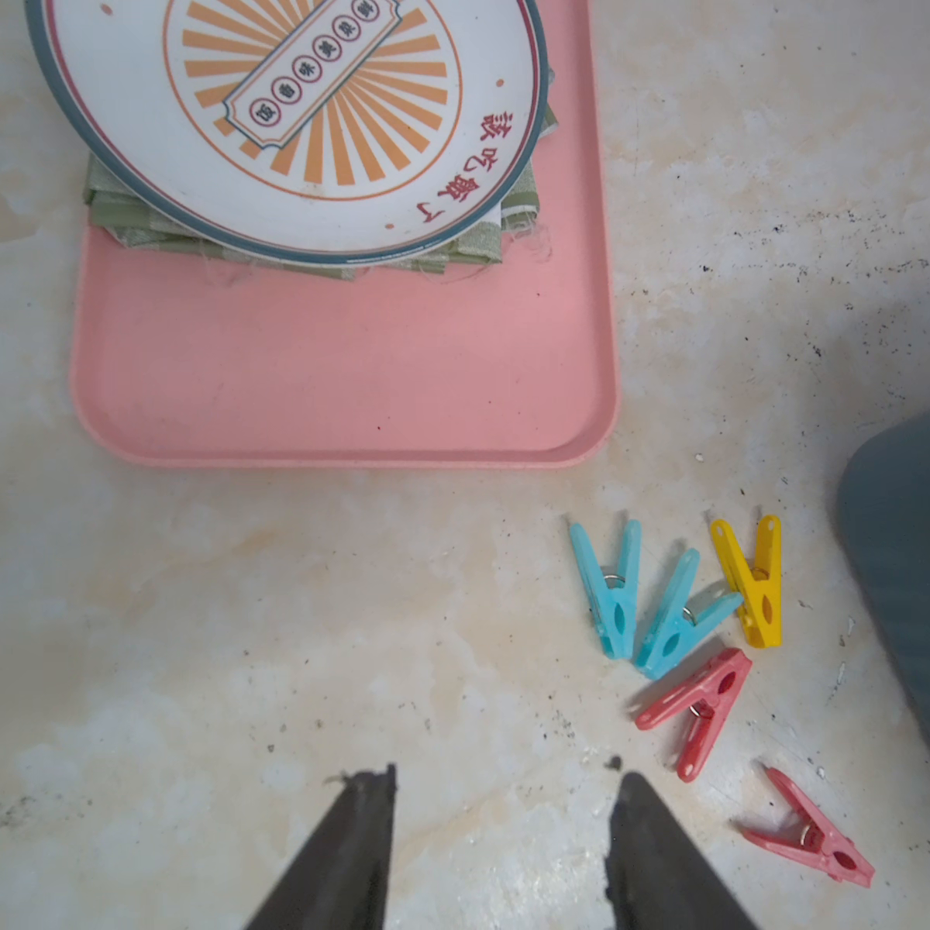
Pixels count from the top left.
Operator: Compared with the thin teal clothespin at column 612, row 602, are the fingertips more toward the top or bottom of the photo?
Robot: The fingertips are closer to the bottom edge than the thin teal clothespin at column 612, row 602.
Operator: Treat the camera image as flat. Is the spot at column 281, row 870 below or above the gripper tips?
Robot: In the camera image, the spot at column 281, row 870 is below the gripper tips.
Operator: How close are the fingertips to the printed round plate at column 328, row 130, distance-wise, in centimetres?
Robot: 24.1 centimetres from the fingertips.
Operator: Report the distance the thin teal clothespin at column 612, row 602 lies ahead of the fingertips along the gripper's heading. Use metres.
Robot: 0.109 metres or so.
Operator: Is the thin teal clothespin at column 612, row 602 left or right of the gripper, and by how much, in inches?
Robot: It's 2.1 inches right.
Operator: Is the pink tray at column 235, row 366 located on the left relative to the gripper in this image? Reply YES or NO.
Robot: YES
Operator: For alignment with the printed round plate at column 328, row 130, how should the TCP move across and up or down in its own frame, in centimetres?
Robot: Move the gripper 6.5 centimetres left and 11.5 centimetres up.
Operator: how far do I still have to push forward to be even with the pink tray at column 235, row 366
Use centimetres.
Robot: Roughly 15.1 centimetres ahead of the tips.
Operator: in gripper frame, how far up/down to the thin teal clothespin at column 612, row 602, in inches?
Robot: It's 1.9 inches down.
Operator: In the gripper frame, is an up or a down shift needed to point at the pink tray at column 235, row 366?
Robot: To aim directly at the pink tray at column 235, row 366, the end effector must shift, in its own frame, up.
